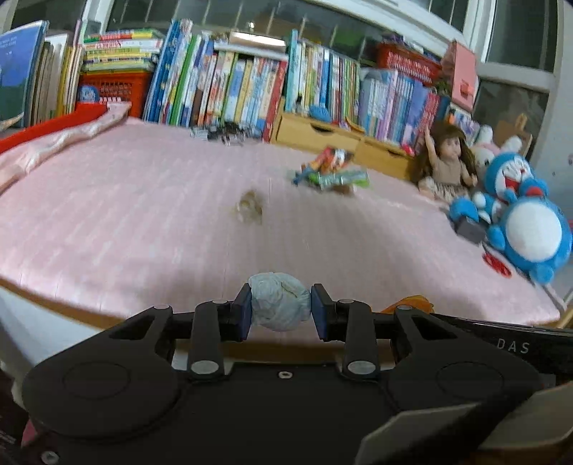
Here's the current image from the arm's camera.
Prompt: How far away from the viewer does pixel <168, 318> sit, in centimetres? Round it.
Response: about 8 cm

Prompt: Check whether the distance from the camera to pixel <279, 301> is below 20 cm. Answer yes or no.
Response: yes

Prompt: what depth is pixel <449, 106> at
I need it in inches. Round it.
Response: about 27 in

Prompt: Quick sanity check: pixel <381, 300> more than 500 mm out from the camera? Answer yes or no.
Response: no

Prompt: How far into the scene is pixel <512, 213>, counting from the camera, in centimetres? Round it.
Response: about 43 cm

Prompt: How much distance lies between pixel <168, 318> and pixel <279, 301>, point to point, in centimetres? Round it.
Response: about 6 cm

